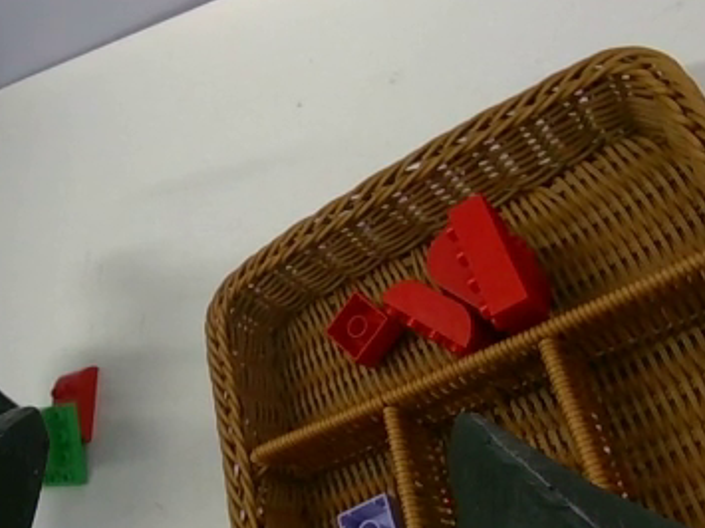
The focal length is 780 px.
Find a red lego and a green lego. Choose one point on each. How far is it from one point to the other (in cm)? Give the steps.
Red lego: pixel (360, 326), depth ~ 45.5 cm
Green lego: pixel (68, 465), depth ~ 58.0 cm
Gap in the image plane ~ 22.7 cm
Depth gap = 58.0 - 45.5 = 12.5 cm
Total distance = sqrt(gap in the image plane**2 + depth gap**2) = sqrt(22.7**2 + 12.5**2) = 25.9 cm
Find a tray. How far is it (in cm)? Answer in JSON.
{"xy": [696, 334], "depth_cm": 36.0}
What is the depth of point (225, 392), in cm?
45.8
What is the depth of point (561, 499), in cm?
9.8
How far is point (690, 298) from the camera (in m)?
0.344
